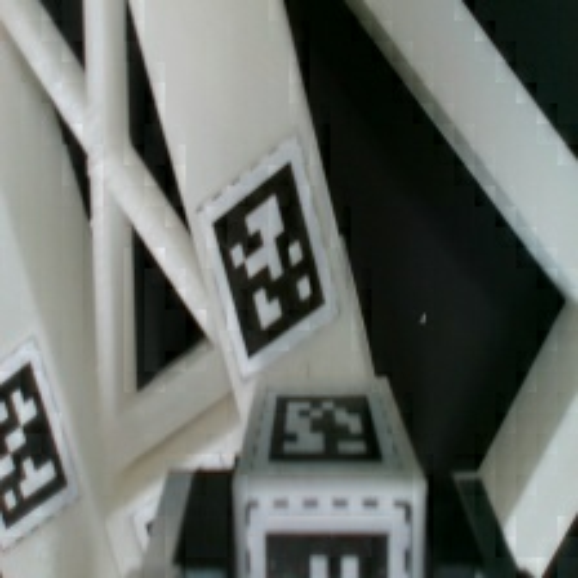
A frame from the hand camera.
[request] Need depth of the tagged plate at (272,259) from the camera.
(A) 9.6 cm
(B) 4.6 cm
[reply] (A) 9.6 cm
[request] Depth reading at the point at (135,452)?
(A) 11.2 cm
(B) 21.7 cm
[reply] (A) 11.2 cm
[request] In this picture, how far from the camera is the point at (169,45)?
(A) 9.5 cm
(B) 13.6 cm
(C) 19.5 cm
(D) 27.9 cm
[reply] (A) 9.5 cm
[request] Distance between the point at (228,55) and the tagged plate at (272,259) please
(A) 2.8 cm
(B) 4.6 cm
[reply] (A) 2.8 cm
[request] I'd like to know the distance between the point at (169,45) and the point at (55,60).
(A) 1.8 cm
(B) 3.4 cm
[reply] (B) 3.4 cm
